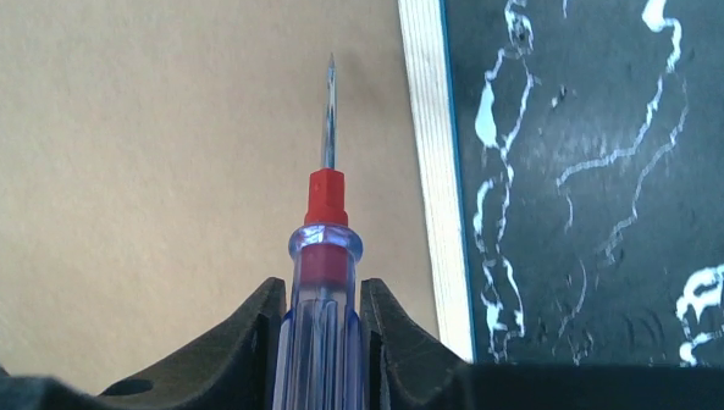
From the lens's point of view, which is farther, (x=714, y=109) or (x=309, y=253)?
(x=714, y=109)

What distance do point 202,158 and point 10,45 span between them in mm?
104

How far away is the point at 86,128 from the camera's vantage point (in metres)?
0.255

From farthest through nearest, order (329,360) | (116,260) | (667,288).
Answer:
(116,260) → (667,288) → (329,360)

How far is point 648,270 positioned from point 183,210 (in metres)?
0.221

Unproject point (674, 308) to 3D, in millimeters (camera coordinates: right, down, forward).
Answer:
(144, 48, 243)

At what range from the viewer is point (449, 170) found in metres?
0.229

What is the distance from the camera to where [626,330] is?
0.828ft

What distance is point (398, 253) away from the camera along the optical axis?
0.822ft

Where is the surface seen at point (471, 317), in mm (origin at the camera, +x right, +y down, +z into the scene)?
(55, 57, 265)

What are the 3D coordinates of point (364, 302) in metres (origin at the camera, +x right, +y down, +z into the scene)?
(0.001, 0.023, 0.122)

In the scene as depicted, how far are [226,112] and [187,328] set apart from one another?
0.437ft

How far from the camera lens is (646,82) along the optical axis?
0.208 m

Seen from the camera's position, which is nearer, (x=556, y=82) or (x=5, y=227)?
(x=556, y=82)

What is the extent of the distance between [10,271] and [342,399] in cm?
28.1

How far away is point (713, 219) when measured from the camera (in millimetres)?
224

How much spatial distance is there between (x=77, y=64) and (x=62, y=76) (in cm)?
1.1

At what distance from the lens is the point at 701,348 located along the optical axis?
0.248 metres

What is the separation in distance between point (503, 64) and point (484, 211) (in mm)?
66

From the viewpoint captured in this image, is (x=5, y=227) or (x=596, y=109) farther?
(x=5, y=227)

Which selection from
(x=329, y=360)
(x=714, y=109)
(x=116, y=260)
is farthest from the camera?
(x=116, y=260)

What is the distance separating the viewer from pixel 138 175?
0.260 m

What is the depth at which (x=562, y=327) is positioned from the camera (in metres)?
0.259
